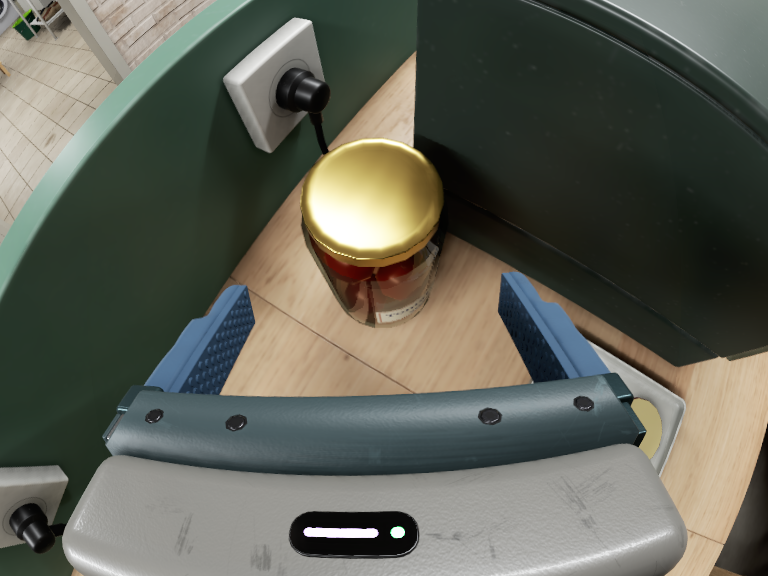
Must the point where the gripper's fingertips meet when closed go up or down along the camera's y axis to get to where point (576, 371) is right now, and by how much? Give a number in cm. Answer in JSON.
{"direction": "down", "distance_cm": 1.9}

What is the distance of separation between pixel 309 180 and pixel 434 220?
77 mm

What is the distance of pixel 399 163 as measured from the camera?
216mm

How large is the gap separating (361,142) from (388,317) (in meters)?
0.14

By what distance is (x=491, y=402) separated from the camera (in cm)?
7.2

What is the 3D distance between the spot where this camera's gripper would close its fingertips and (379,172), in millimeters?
88

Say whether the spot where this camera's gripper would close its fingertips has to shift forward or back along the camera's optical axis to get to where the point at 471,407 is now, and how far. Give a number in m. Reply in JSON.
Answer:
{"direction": "back", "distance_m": 0.093}

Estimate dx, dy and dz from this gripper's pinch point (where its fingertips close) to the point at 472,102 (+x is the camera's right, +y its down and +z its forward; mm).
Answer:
(57, -115, 39)

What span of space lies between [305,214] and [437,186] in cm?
7.7

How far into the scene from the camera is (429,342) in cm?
34.2

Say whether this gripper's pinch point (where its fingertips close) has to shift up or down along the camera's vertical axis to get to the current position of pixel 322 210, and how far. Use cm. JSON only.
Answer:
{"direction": "up", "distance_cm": 4.8}

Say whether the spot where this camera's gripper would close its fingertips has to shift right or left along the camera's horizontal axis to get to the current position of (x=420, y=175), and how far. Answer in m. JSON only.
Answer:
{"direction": "right", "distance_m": 0.026}

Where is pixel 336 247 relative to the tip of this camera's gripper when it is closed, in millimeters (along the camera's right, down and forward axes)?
(-21, -26, 37)

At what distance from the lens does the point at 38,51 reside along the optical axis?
213.9cm

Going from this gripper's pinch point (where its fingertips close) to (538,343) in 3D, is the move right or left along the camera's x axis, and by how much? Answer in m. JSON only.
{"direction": "right", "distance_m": 0.055}

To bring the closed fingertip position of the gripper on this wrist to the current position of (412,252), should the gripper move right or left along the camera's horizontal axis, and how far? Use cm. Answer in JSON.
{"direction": "right", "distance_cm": 2.0}

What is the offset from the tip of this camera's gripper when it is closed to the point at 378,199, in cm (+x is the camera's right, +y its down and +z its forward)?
(0.1, -5.4, 4.5)

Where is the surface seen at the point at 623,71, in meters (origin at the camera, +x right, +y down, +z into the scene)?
(0.108, -0.098, 0.127)

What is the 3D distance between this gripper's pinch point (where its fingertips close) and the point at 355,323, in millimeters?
190

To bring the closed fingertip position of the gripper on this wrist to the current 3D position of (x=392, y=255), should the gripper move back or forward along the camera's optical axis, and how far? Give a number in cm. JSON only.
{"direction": "forward", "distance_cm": 3.5}
